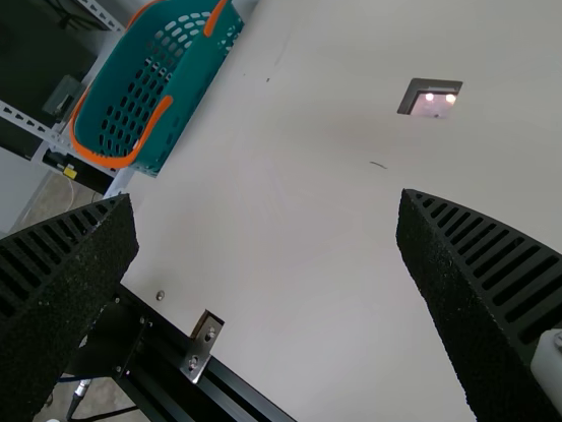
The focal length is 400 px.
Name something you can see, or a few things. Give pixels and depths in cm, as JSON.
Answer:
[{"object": "small dark-framed panel", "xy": [431, 98], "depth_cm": 45.5}, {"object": "basket", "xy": [184, 86], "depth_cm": 66.4}]

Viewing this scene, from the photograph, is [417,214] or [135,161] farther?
[135,161]

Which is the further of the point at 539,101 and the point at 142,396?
the point at 142,396

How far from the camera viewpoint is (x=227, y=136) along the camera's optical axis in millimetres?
624

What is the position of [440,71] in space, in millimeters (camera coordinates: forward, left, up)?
(462, -188, 164)

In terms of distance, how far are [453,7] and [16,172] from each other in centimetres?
257.8

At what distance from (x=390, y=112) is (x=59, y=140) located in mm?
1045

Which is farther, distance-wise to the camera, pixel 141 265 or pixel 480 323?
pixel 141 265

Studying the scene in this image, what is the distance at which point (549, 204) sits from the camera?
1.139 feet

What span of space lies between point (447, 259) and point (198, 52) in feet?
2.188

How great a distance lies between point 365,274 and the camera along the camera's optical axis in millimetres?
417

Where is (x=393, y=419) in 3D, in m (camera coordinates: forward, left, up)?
(0.351, -0.101, -0.185)

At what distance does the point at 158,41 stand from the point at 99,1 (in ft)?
1.836

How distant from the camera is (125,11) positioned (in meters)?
1.289

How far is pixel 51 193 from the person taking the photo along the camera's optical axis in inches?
95.98

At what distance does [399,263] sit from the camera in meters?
0.401

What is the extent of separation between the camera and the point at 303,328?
0.430 metres

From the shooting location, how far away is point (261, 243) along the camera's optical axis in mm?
506
